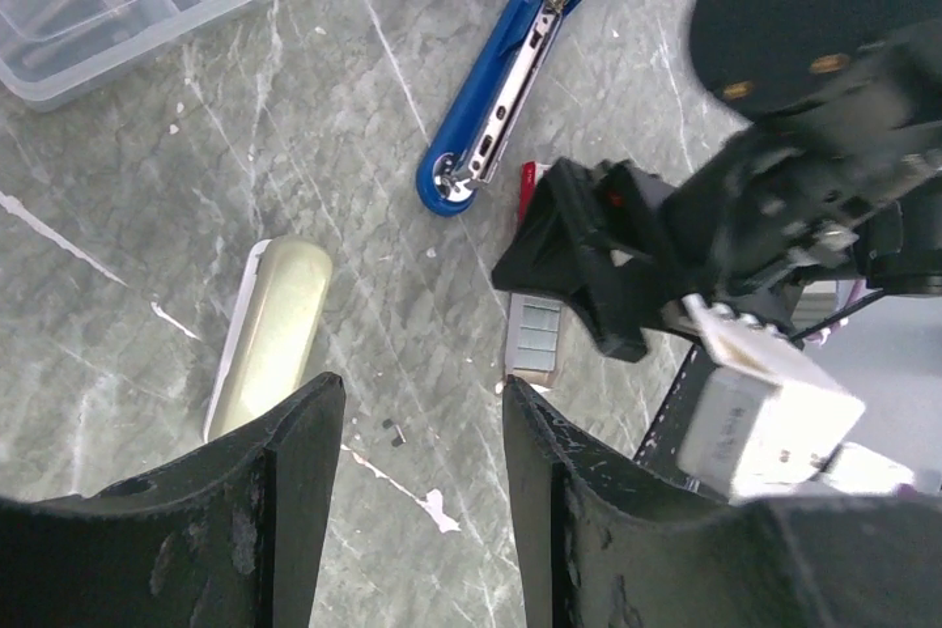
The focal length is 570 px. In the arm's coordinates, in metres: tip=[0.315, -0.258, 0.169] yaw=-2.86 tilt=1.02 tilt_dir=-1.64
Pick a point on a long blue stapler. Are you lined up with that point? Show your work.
Long blue stapler: at (455, 170)
Going straight down, the gripper lands at: (279, 361)
Offset right in the image ≈ 0.089 m
Offset up in the image ≈ 0.105 m
Image right, in the arm's axes = (cos(yaw), sin(yaw)) = (cos(-2.86), sin(-2.86)) = (-0.961, -0.278)
Image up, in the arm's axes = (-sin(yaw), cos(yaw)) = (0.278, -0.961)
Move = offset right × image right + offset up × image up = 0.089 × (-0.961, -0.278) + 0.105 × (0.278, -0.961) = (-0.056, -0.126) m
Target = tip + move = (0.315, -0.258) + (-0.056, -0.126) = (0.259, -0.384) m
Length of the move = √((-0.056)² + (-0.126)²) = 0.138 m
Lined up (within 0.02 m)? 0.138 ≥ 0.02, so no
